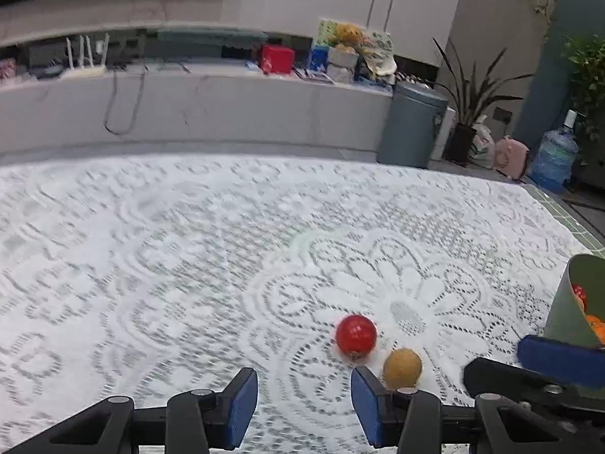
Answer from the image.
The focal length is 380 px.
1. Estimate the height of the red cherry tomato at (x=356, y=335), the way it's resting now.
2.3 centimetres
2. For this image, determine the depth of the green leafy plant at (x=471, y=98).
177.1 centimetres
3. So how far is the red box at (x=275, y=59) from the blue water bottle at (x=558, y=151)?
184.1 centimetres
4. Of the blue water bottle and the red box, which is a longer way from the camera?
The blue water bottle
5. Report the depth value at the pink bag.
196.7 centimetres
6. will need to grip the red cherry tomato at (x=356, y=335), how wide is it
2.8 centimetres
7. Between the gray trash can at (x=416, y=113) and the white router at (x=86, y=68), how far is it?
146.8 centimetres
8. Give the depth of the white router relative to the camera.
126.6 centimetres
